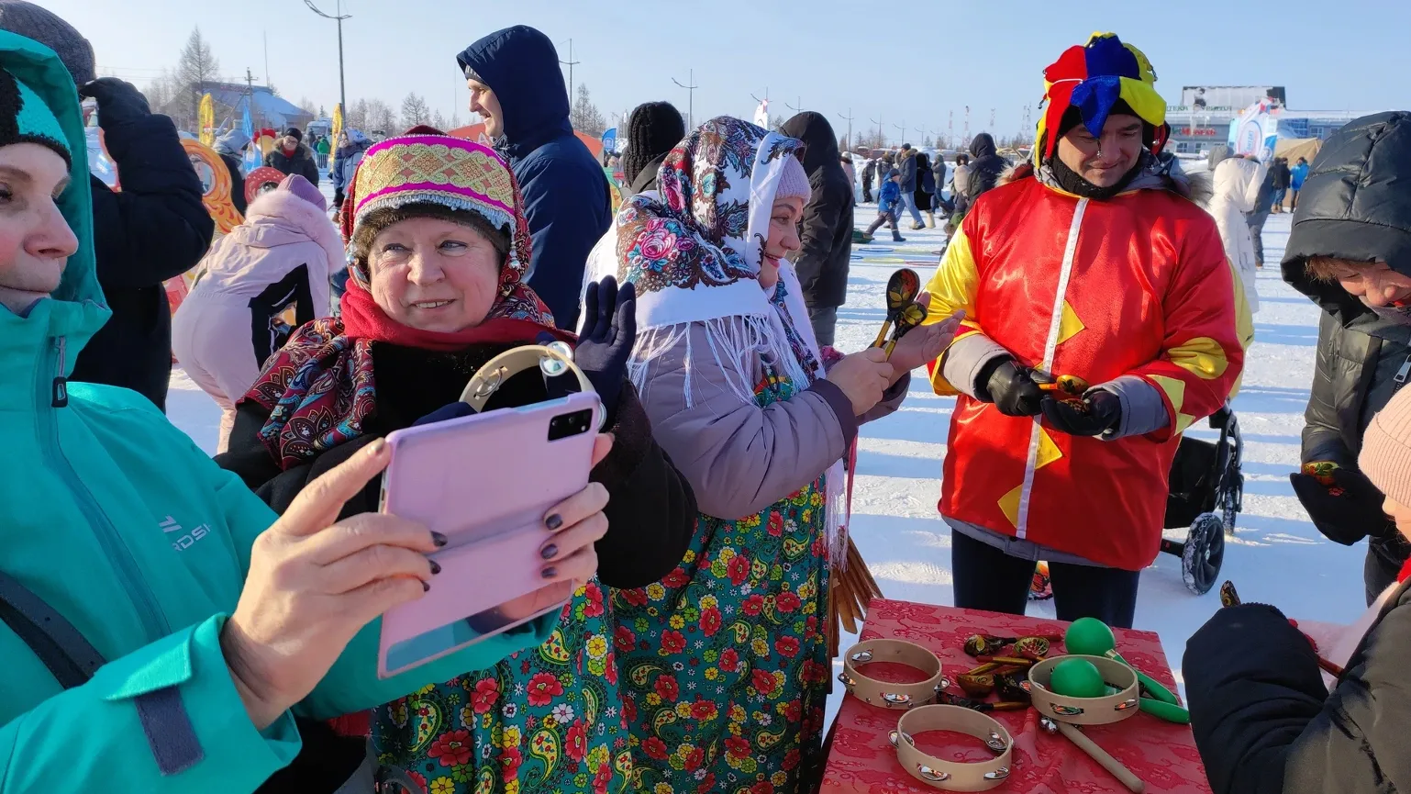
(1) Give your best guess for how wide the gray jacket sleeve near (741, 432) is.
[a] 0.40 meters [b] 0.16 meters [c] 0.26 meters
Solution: [b]
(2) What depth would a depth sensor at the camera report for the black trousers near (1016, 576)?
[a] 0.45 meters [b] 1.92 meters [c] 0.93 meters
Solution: [b]
